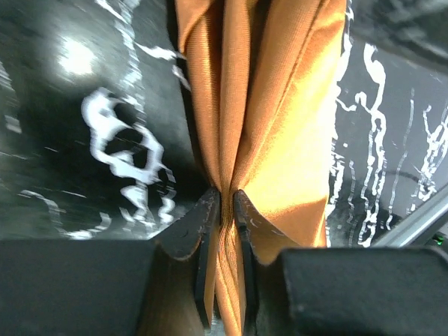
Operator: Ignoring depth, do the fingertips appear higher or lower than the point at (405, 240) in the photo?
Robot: Higher.
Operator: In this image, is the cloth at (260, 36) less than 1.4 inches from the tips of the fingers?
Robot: No.
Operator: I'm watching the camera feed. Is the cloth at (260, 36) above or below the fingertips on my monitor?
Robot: Above.
